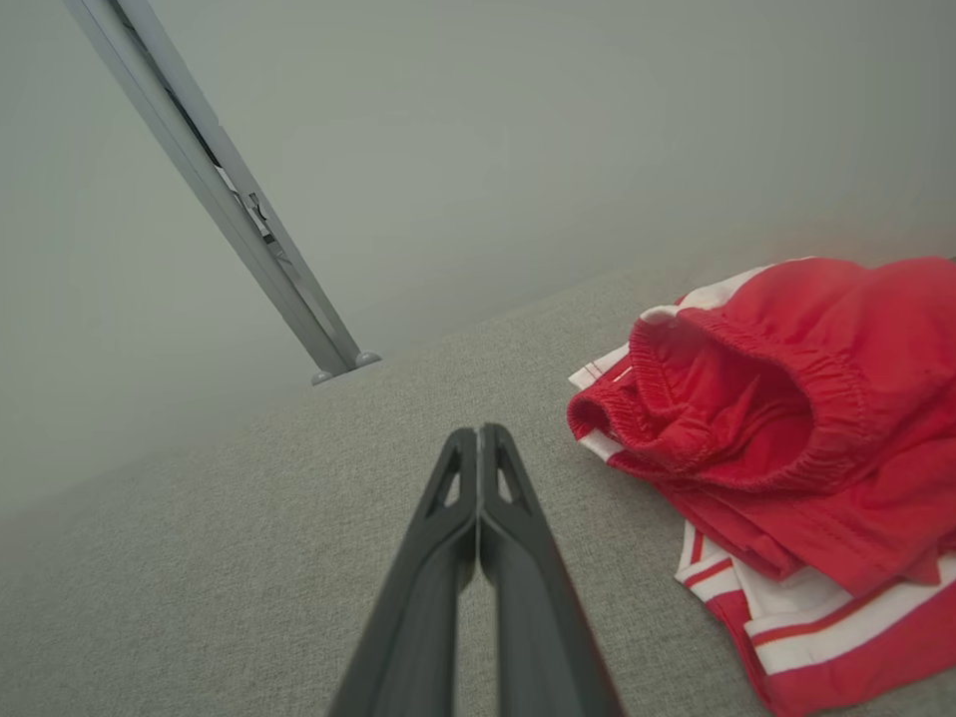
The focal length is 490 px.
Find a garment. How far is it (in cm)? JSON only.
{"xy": [853, 437], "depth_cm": 15.0}
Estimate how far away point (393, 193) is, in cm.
63.3
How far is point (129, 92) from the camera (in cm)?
54.1
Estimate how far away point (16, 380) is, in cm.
74.2
